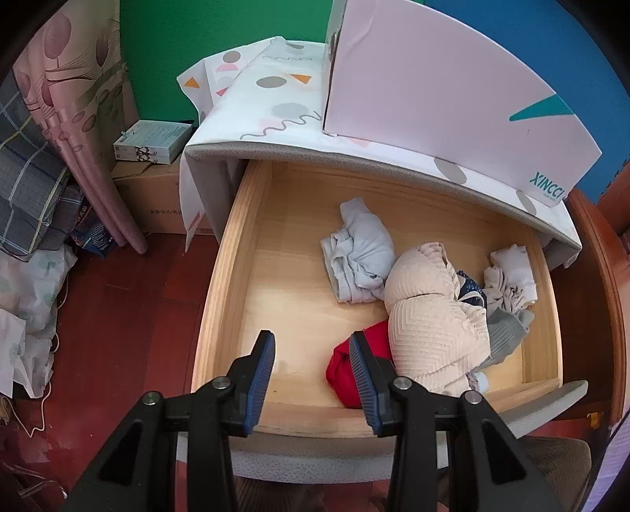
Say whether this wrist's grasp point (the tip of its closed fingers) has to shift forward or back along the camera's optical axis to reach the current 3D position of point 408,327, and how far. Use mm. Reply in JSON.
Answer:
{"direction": "forward", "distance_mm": 40}

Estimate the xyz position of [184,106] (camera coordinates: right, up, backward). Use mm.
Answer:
(-317, 412, -438)

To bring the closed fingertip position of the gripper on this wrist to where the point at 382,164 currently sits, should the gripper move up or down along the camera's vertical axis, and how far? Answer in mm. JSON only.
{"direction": "up", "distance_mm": 110}

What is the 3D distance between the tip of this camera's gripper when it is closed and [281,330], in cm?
11.2

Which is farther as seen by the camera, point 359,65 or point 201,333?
point 201,333

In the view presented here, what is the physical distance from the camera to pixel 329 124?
0.151 metres

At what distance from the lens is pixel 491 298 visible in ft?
0.758

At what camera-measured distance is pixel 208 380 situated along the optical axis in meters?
0.143

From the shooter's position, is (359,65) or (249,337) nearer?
(359,65)

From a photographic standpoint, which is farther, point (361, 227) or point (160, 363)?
point (160, 363)

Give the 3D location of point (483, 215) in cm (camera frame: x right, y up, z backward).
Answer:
(29.6, 9.6, -33.2)

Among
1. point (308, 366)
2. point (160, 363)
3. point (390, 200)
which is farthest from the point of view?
point (160, 363)

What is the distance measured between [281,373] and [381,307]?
12.8cm

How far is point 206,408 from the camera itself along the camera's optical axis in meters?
0.060

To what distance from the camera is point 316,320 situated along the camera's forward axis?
0.244 metres

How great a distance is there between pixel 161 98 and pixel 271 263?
558 millimetres

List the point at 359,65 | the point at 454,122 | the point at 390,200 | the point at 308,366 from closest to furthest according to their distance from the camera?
the point at 359,65, the point at 454,122, the point at 308,366, the point at 390,200

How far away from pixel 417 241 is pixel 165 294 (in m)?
0.587

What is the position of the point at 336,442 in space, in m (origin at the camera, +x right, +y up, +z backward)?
(0.015, -0.105, -0.120)

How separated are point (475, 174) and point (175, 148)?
57.8 cm

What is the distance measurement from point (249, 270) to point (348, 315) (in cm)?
11.5

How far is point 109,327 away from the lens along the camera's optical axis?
0.483m

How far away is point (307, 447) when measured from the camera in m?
0.108

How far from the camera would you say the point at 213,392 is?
6.8 cm

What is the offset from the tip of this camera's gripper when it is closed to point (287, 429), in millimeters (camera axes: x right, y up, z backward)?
(-16, -69, -4)

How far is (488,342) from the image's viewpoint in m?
0.153

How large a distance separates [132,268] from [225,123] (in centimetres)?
61.7
